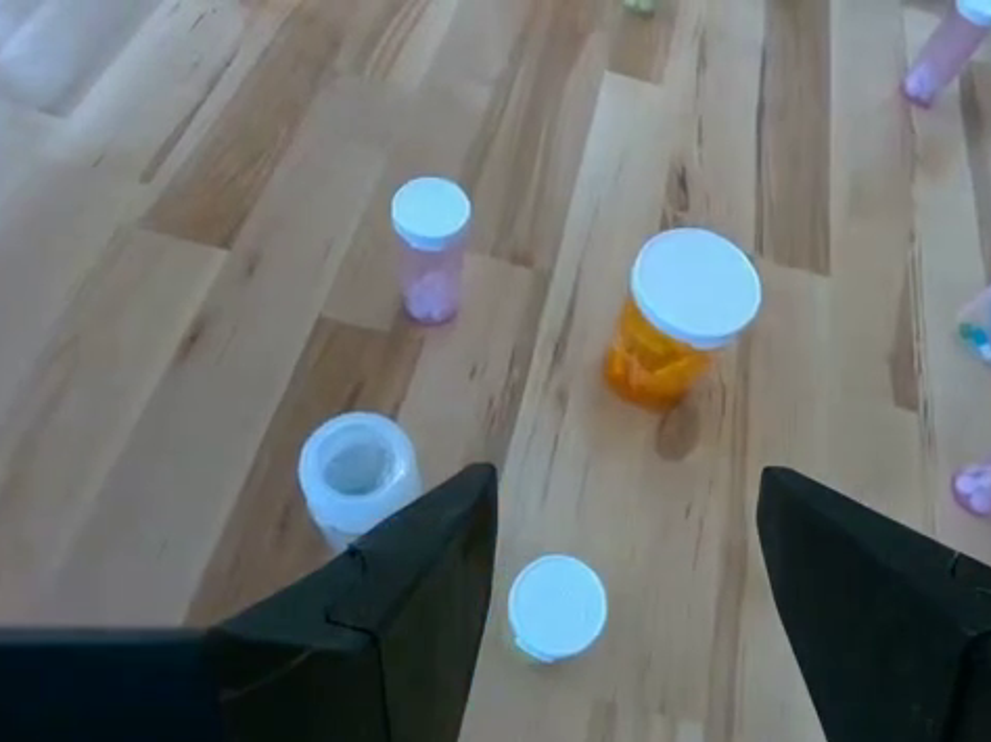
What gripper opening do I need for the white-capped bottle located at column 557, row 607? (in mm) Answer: From the image, the width of the white-capped bottle located at column 557, row 607 is estimated at 26 millimeters.
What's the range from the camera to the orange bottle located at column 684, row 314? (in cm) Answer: The z-distance from the camera to the orange bottle located at column 684, row 314 is 22.5 centimeters.
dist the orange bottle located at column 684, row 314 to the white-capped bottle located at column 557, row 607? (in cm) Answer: The vector from the orange bottle located at column 684, row 314 to the white-capped bottle located at column 557, row 607 has a length of 10.2 centimeters.
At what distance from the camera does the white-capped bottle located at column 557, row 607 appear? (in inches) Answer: The estimated depth of the white-capped bottle located at column 557, row 607 from the camera is 7.0 inches.
